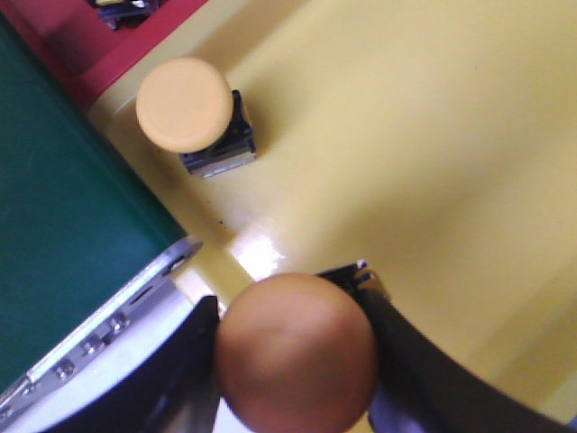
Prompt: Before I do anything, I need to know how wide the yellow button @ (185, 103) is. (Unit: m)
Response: ~0.038 m

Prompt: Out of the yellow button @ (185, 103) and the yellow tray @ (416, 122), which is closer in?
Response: the yellow button

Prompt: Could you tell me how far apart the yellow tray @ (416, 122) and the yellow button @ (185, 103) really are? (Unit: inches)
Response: ~5.3 in

